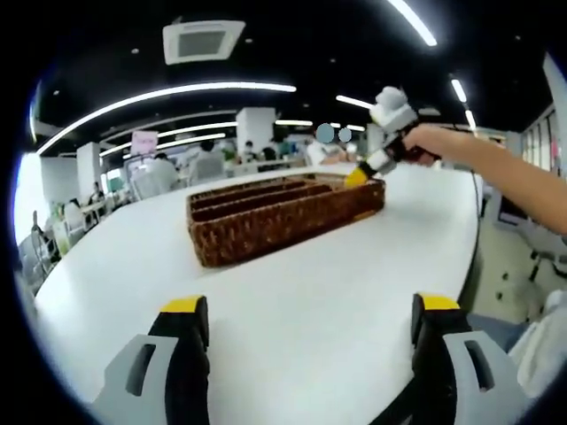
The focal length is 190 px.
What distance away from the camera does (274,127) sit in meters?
4.130

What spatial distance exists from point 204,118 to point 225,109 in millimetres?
755

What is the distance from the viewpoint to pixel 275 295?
0.147 meters

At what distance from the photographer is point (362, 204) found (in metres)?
0.310

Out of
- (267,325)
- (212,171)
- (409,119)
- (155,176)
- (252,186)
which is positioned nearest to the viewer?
(267,325)

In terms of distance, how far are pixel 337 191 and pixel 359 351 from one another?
0.220m

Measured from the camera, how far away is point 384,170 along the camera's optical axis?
0.939ft

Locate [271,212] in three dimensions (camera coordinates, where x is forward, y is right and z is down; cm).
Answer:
(21.6, -3.4, -0.7)

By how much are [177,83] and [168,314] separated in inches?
160.99

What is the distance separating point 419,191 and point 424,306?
0.493m

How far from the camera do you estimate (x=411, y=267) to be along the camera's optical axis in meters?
0.161

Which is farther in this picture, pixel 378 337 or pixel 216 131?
pixel 216 131

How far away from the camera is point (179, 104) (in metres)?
3.182

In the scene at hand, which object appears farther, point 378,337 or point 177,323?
point 378,337

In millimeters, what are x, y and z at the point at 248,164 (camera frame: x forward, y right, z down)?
(2744, -814, -834)

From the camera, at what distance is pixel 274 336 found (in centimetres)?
10.6

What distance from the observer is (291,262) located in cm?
19.5

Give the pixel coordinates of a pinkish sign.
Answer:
[143, 142]
